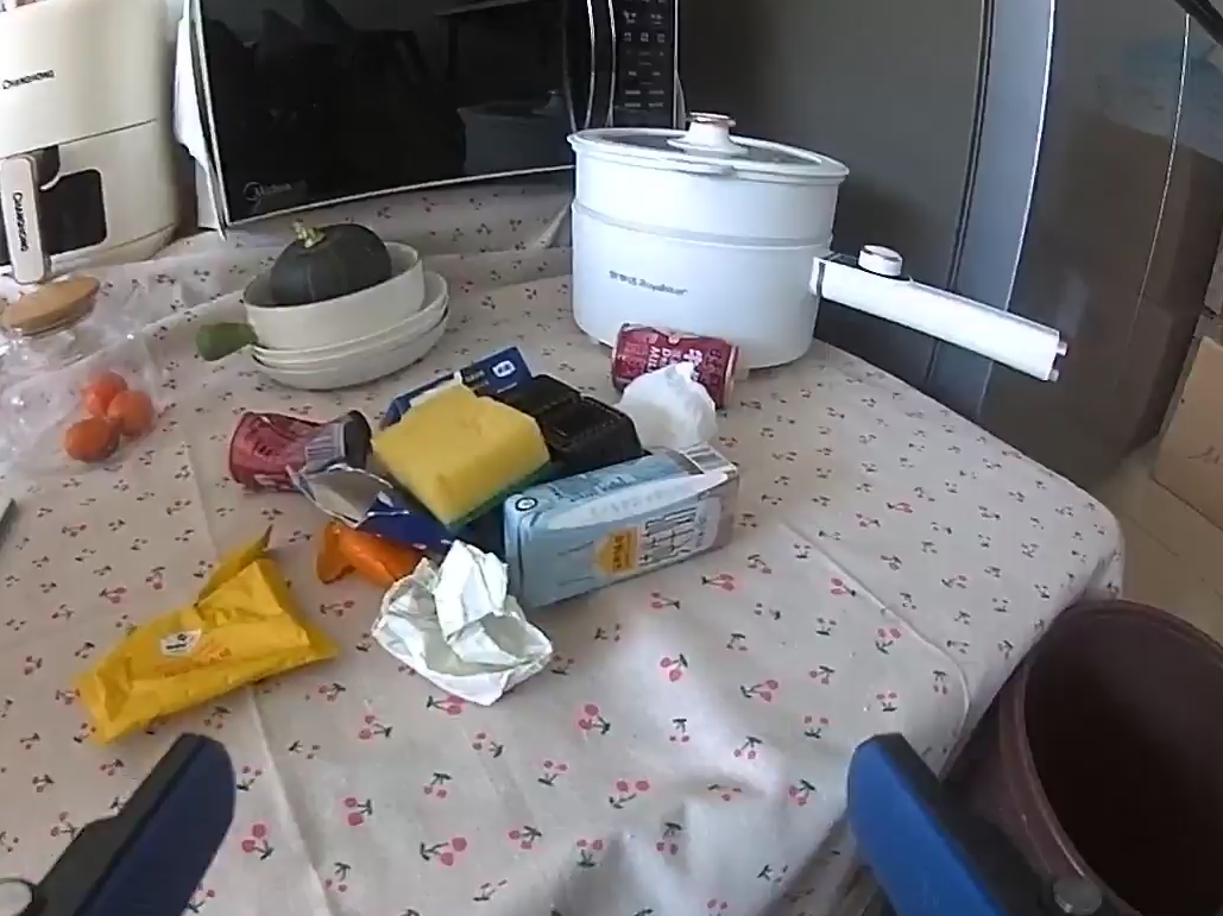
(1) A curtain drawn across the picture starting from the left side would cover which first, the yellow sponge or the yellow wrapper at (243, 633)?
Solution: the yellow wrapper
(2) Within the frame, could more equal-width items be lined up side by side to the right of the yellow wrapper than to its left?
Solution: yes
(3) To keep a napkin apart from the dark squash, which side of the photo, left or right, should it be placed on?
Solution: right
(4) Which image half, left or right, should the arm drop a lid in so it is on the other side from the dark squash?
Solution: right
